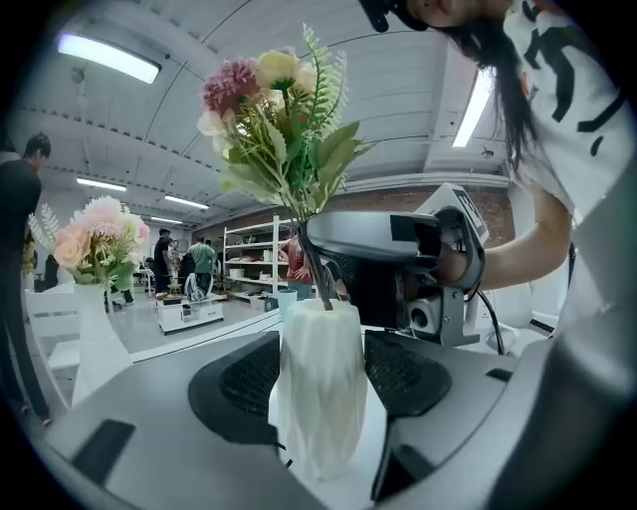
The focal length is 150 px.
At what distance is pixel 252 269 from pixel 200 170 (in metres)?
2.633

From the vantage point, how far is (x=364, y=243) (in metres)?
0.090

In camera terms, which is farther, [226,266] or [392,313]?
[226,266]

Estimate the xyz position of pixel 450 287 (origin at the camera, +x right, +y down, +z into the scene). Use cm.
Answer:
(10.4, 2.5, 9.9)

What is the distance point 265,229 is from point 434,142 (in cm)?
367.8

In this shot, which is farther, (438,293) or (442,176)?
(442,176)

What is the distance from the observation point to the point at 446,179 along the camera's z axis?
2.115 m

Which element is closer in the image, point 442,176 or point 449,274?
point 449,274

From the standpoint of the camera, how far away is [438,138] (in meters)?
1.425

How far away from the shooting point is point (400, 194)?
2.679 metres

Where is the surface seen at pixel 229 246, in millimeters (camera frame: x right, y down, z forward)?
(-2475, -283, 3696)

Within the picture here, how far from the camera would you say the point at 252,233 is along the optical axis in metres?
3.884

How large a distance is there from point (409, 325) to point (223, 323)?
2.774 meters

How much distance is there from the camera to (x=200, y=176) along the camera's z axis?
260.8 cm

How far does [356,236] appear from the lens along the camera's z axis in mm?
91

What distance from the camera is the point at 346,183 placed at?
9.162 ft

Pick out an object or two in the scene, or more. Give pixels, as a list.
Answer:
- small white faceted vase [321, 383]

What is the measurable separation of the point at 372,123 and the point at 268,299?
11.298 ft
